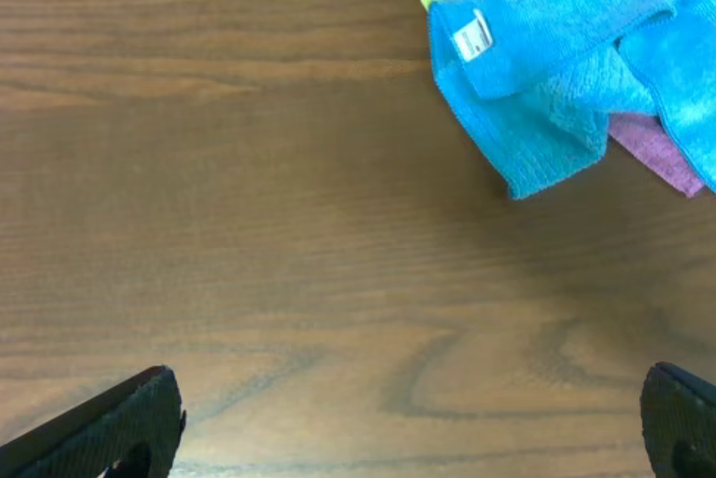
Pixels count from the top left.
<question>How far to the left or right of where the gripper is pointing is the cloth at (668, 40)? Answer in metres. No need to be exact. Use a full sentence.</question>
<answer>I need to move sideways to line up with the cloth at (668, 40), and the move is 0.18 m to the right.</answer>
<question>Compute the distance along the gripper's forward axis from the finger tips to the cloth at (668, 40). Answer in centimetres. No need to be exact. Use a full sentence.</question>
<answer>Looking down the gripper's axis, the fingertips are behind the cloth at (668, 40) by 29 cm.</answer>
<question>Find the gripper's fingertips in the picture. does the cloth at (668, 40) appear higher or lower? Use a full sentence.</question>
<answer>The cloth at (668, 40) is higher in the picture.</answer>
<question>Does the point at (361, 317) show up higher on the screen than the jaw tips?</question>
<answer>Yes.</answer>
